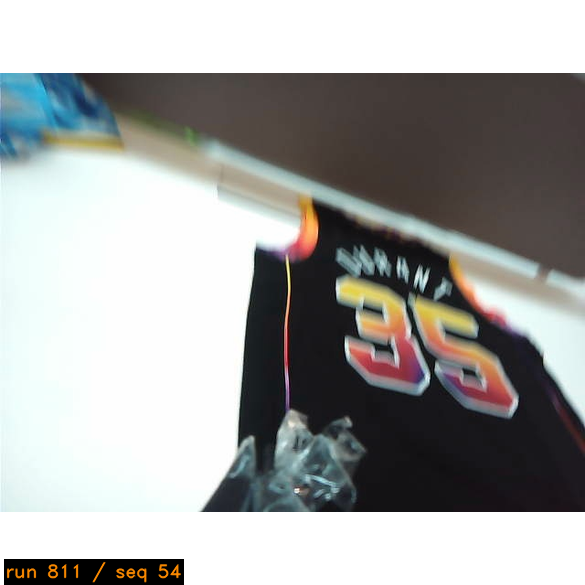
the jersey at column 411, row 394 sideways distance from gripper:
11.9 centimeters to the right
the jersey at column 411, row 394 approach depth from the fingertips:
25.4 centimeters
